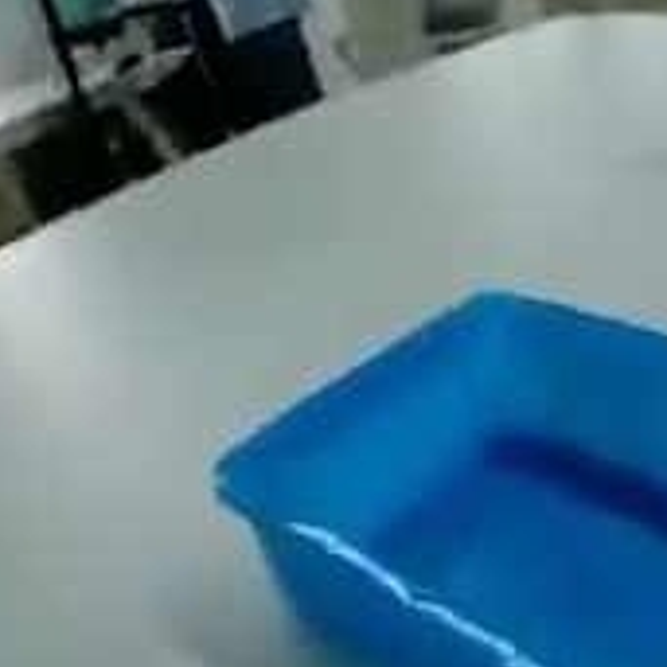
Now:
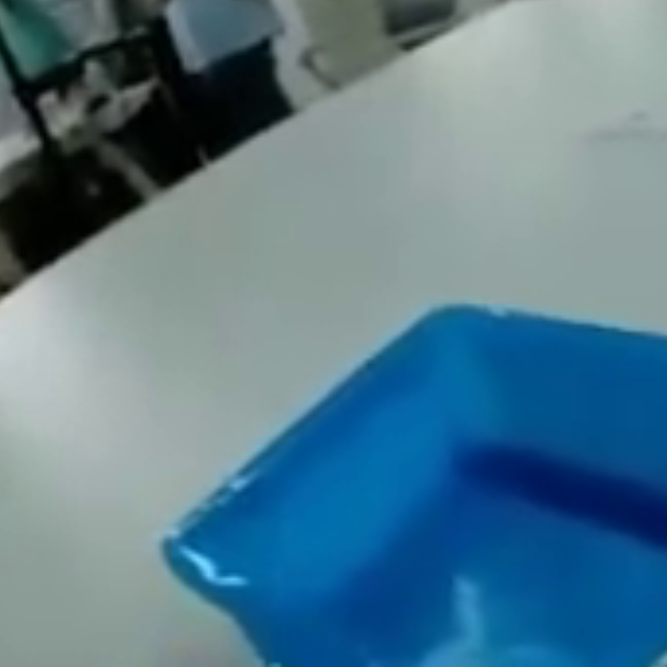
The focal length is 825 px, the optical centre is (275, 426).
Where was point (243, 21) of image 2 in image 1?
[275, 2]
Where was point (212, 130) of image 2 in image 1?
[244, 104]
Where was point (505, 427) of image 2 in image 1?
[532, 409]
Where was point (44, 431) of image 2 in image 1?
[66, 367]
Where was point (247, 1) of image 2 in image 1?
out of view
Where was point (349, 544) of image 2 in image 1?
[376, 500]
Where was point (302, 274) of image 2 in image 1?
[335, 250]
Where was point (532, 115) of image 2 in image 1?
[570, 130]
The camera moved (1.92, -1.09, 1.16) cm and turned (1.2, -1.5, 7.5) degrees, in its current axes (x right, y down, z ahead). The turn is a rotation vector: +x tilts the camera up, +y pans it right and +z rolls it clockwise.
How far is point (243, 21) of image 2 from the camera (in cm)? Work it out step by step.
Same point in image 1: (275, 2)
Lens distortion: too large to triangulate
Estimated depth ~ 194.4 cm
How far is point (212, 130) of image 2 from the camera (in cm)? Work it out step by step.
Same point in image 1: (244, 104)
Lens distortion: too large to triangulate
Estimated depth ~ 214.6 cm
